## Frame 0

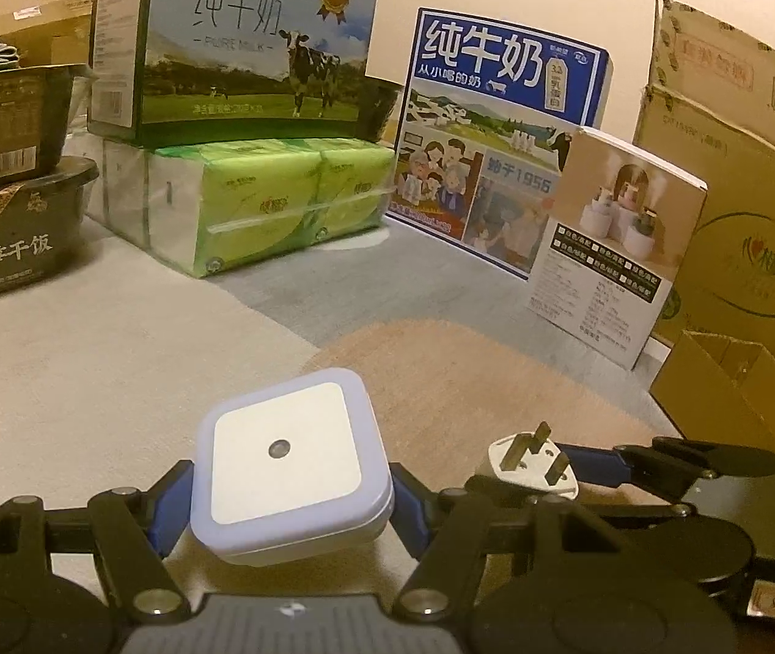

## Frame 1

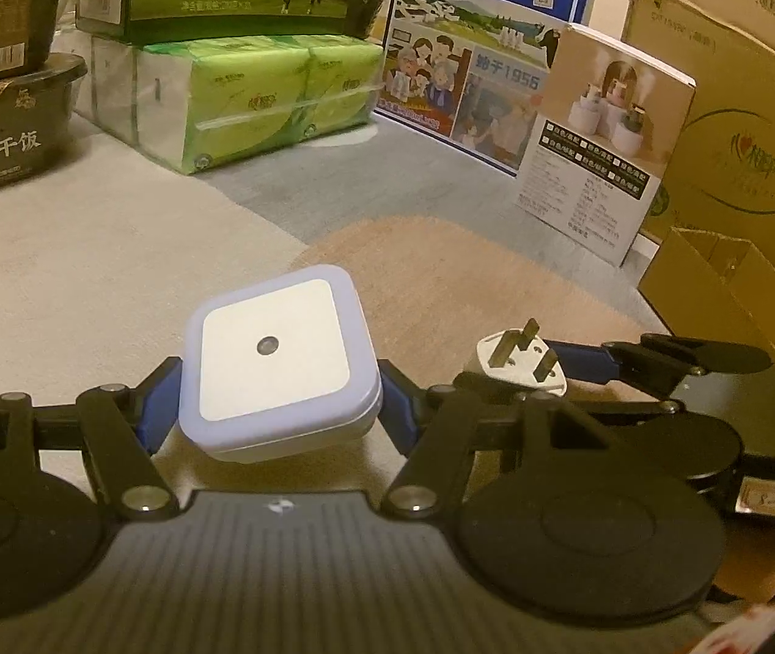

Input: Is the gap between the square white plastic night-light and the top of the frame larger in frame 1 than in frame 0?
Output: No
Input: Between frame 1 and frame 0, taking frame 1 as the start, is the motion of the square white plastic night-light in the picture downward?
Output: Yes
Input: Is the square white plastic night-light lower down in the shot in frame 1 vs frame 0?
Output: No
